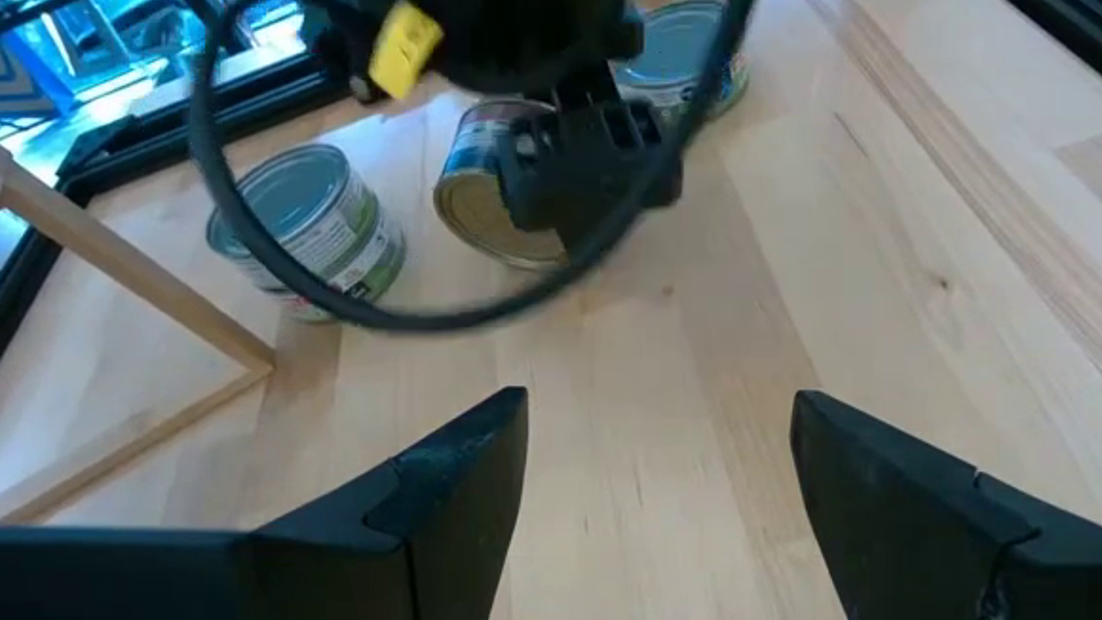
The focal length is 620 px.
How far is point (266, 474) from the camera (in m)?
0.31
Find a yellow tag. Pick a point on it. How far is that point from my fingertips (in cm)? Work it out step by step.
Where the fingertips would meet: pixel (662, 418), depth ≈ 11.0 cm
Yellow tag: pixel (405, 42), depth ≈ 19.6 cm
Ahead = object depth − fingertip depth = 19.6 − 11.0 = 8.6 cm
Right of the fingertips ≈ -7.4 cm
Down from the fingertips ≈ -10.5 cm
Distance = √(ahead² + right² + down²) = √(8.6² + (-7.4)² + (-10.5)²) = 15.5 cm
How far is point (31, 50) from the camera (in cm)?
267.6
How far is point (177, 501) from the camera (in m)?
0.32
